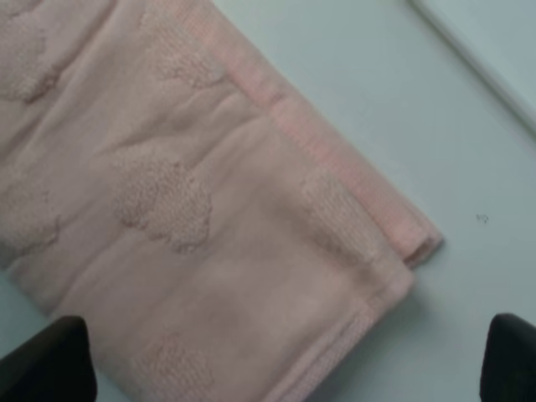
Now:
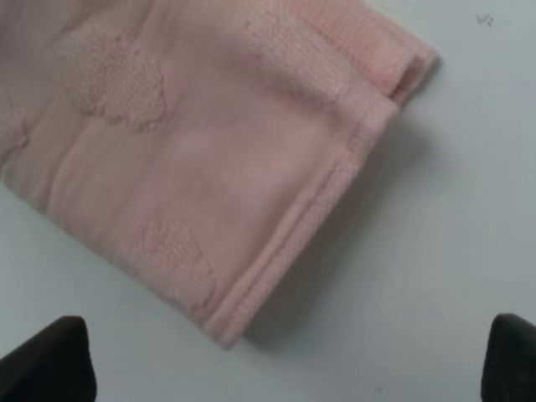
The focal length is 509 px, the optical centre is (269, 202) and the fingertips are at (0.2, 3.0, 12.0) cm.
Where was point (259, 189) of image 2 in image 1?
[282, 327]
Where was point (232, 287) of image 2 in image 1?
out of view
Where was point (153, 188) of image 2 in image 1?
[174, 308]
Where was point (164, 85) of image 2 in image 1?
[211, 214]
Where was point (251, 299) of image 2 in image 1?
out of view
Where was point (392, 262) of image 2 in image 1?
out of view
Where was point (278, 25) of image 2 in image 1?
[329, 189]
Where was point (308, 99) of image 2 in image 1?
[343, 255]
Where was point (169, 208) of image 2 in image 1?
[187, 330]
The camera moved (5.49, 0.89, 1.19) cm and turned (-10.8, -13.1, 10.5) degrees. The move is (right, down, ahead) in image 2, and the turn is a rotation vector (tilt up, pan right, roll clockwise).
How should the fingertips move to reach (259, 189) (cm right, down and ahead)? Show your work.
In image 1: (282, 327)
Lens distortion: small
Without the rotation = (282, 327) rotated by (10.8, 13.1, -10.5) degrees = (413, 216)
Disparity in x = 413 - 259 = 154 px
Pixels from centre = 413 - 269 = 144 px
Depth = (focal length * move right - pixels from centre * move ahead) / disparity = (509 * 5.49 - 144 * 1.19) / 154 = (2794.41 - 171.36) / 154 = 2623.05 / 154 = 17.0 cm
Right of the camera = (x - centre x) * depth / focal length = (259 - 269) * 17.0 / 509 = -0.3 cm
Down from the camera = (y - centre y) * depth / focal length = (189 - 202) * 17.0 / 509 = -0.4 cm
From the fingertips = (right, down, depth) - fingertips = (-0.3, -0.4, 17.0) - (0.2, 3.0, 12.0) = (-0.5, -3.4, 5.0) cm
Between the fingers? no
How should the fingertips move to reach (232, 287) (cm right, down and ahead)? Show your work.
In image 1: out of view, so can't triangulate
Depth ~ 16.9 cm
Right of the camera = (x - centre x) * depth / focal length = (232 - 269) * 16.9 / 509 = -1.2 cm
Down from the camera = (y - centre y) * depth / focal length = (287 - 202) * 16.9 / 509 = 2.8 cm
From the fingertips = (right, down, depth) - fingertips = (-1.2, 2.8, 16.9) - (0.2, 3.0, 12.0) = (-1.4, -0.2, 4.9) cm
Between the fingers? no
